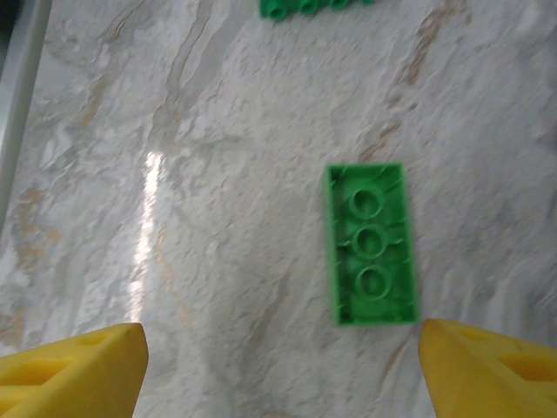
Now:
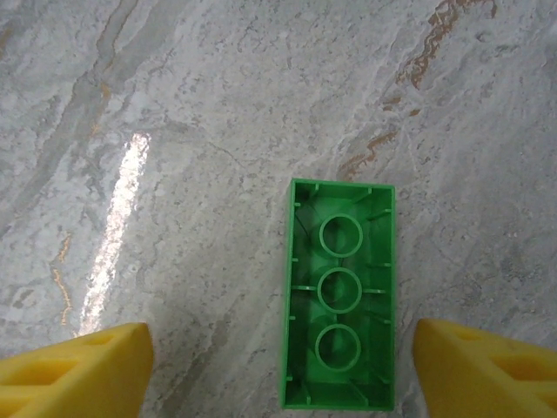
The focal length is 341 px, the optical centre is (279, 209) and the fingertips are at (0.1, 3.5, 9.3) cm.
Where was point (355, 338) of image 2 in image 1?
[385, 274]
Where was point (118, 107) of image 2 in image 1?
[187, 129]
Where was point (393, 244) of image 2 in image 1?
[406, 207]
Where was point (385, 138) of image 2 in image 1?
[392, 129]
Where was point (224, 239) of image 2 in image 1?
[277, 218]
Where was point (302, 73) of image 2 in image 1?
[322, 87]
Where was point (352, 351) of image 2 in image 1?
[384, 284]
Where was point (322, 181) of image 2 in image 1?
[348, 165]
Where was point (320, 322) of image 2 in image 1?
[358, 270]
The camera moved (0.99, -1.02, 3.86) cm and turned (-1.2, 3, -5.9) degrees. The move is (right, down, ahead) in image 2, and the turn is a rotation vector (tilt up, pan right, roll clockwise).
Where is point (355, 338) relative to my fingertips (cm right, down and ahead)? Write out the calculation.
Same point in image 1: (385, 274)
Lens distortion: small
Corrected for the turn = (385, 274) rotated by (1.2, -3, 5.9) degrees = (359, 275)
Shift in y = 275 - 338 = -63 px
Pixels from centre = 275 - 209 = 66 px
Depth = (focal length * move down - pixels from centre * move ahead) / shift = (341 * (-1.02) - 66 * 3.86) / (-63) = (-347.82 - 254.76) / (-63) = -602.58 / (-63) = 9.6 cm
Right of the camera = (x - centre x) * depth / focal length = (355 - 279) * 9.6 / 341 = 2.1 cm
Down from the camera = (y - centre y) * depth / focal length = (338 - 209) * 9.6 / 341 = 3.6 cm
From the fingertips = (right, down, depth) - fingertips = (2.1, 3.6, 9.6) - (0.1, 3.5, 9.3) = (2.0, 0.1, 0.3) cm
Between the fingers? maybe
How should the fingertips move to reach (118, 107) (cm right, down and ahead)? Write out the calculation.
Same point in image 1: (187, 129)
Lens distortion: small
Corrected for the turn = (187, 129) rotated by (1.2, -3, 5.9) degrees = (176, 110)
Shift in x = 176 - 118 = 58 px
Pixels from centre = 176 - 279 = -103 px
Depth = (focal length * move right - pixels from centre * move ahead) / shift = (341 * 0.99 - (-103) * 3.86) / 58 = (337.59 - (-397.58)) / 58 = 735.17 / 58 = 12.7 cm
Right of the camera = (x - centre x) * depth / focal length = (118 - 279) * 12.7 / 341 = -6.0 cm
Down from the camera = (y - centre y) * depth / focal length = (107 - 209) * 12.7 / 341 = -3.8 cm
From the fingertips = (right, down, depth) - fingertips = (-6.0, -3.8, 12.7) - (0.1, 3.5, 9.3) = (-6.1, -7.3, 3.4) cm
Between the fingers? no
